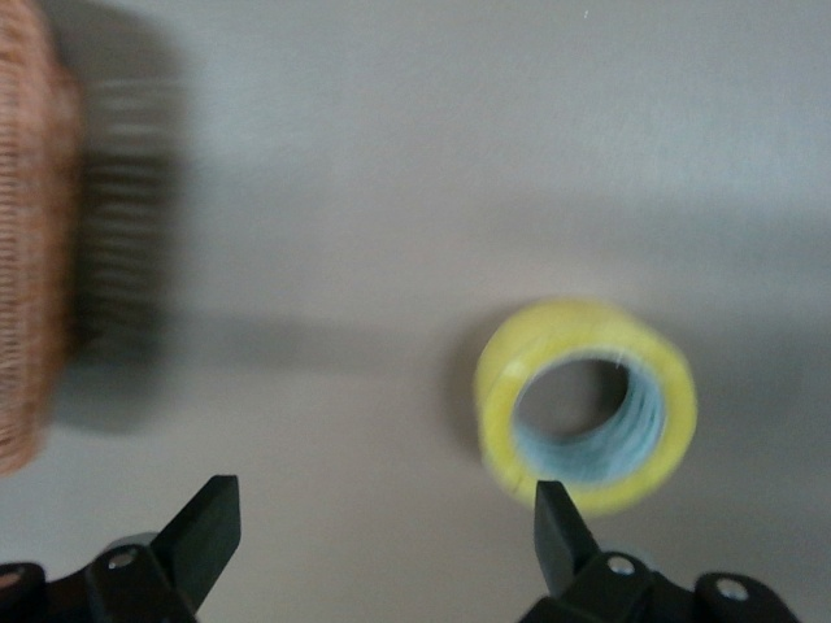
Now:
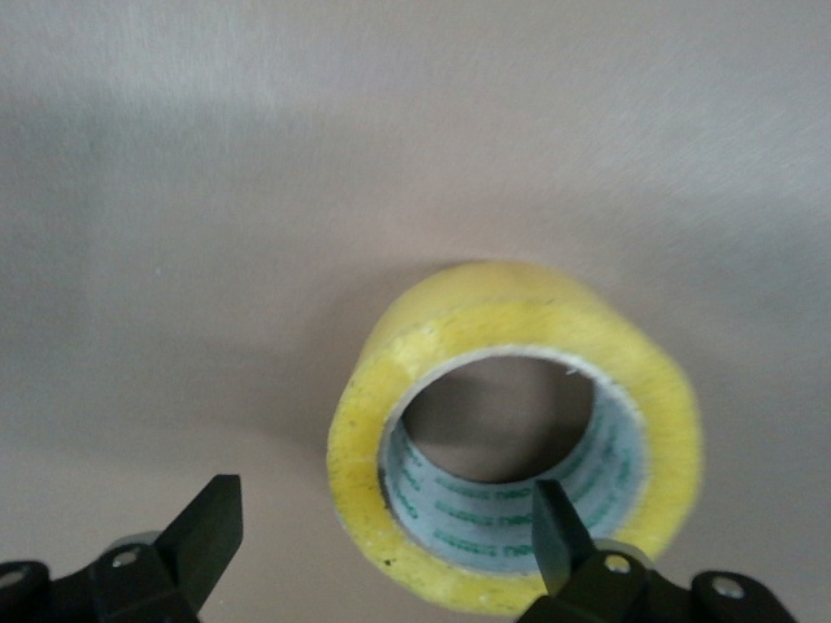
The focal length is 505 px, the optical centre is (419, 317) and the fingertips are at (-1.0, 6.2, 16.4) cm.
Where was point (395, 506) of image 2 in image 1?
[520, 463]
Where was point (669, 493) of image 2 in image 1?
[677, 432]
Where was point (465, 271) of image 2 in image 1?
[543, 307]
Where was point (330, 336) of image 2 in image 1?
[461, 360]
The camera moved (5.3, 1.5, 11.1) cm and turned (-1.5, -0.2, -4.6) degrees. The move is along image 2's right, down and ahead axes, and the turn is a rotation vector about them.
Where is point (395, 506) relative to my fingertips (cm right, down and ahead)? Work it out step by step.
Match in image 1: (520, 463)
Lens distortion: small
Corrected for the turn = (520, 463) rotated by (1.5, 0.2, 4.6) degrees = (510, 457)
Shift in x = 510 - 395 = 115 px
Pixels from centre = 510 - 419 = 91 px
Depth = (focal length × move right - pixels from centre × move ahead) / shift = (505 × 5.3 - 91 × 11.1) / 115 = (2676.5 - 1010.1) / 115 = 1666.4 / 115 = 14.5 cm
Right of the camera = (x - centre x) × depth / focal length = (395 - 419) × 14.5 / 505 = -0.7 cm
Down from the camera = (y - centre y) × depth / focal length = (506 - 317) × 14.5 / 505 = 5.4 cm
Offset = (right, down, depth) - fingertips = (-0.7, 5.4, 14.5) - (-1.0, 6.2, 16.4) = (0.3, -0.8, -1.9) cm
Would the fingertips close on that exact spot? yes
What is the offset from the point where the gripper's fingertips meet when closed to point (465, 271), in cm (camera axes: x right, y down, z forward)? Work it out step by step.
Match in image 1: (543, 307)
Lens distortion: small
Corrected for the turn = (543, 307) rotated by (1.5, 0.2, 4.6) degrees = (546, 304)
Shift in x = 546 - 465 = 81 px
Pixels from centre = 546 - 419 = 127 px
Depth = (focal length × move right - pixels from centre × move ahead) / shift = (505 × 5.3 - 127 × 11.1) / 81 = (2676.5 - 1409.7) / 81 = 1266.8 / 81 = 15.6 cm
Right of the camera = (x - centre x) × depth / focal length = (465 - 419) × 15.6 / 505 = 1.4 cm
Down from the camera = (y - centre y) × depth / focal length = (271 - 317) × 15.6 / 505 = -1.4 cm
Offset = (right, down, depth) - fingertips = (1.4, -1.4, 15.6) - (-1.0, 6.2, 16.4) = (2.4, -7.6, -0.8) cm
Would the fingertips close on that exact spot? no
